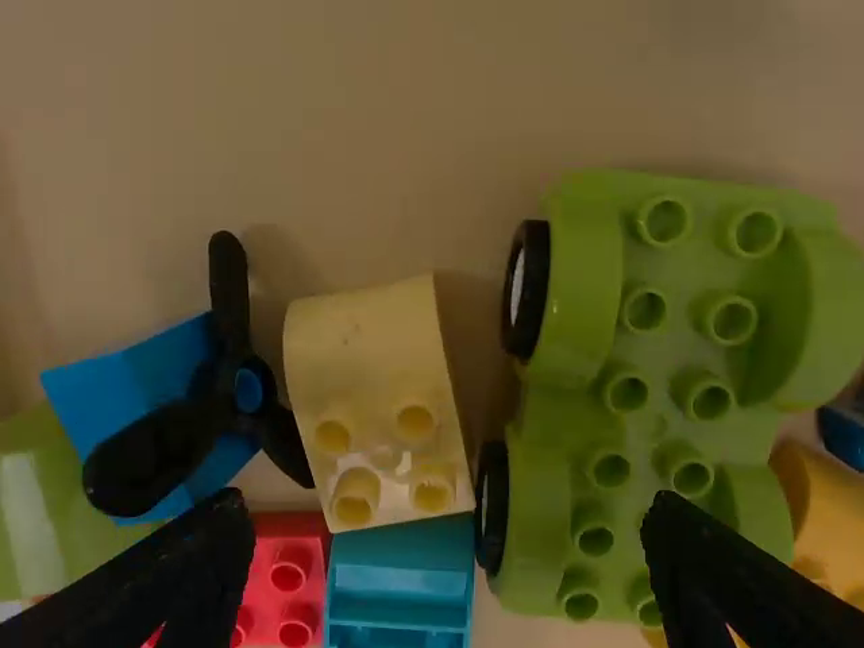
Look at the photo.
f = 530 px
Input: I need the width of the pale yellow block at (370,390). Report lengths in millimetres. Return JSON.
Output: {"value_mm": 32}
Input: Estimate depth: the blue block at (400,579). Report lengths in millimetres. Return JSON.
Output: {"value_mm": 114}
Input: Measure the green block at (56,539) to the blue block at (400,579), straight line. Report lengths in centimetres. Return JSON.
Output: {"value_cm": 6.8}
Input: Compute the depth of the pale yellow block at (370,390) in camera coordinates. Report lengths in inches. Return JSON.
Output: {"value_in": 4.1}
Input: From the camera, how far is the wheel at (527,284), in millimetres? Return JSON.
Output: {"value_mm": 92}
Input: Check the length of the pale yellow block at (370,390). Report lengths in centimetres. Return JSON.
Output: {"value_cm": 4.9}
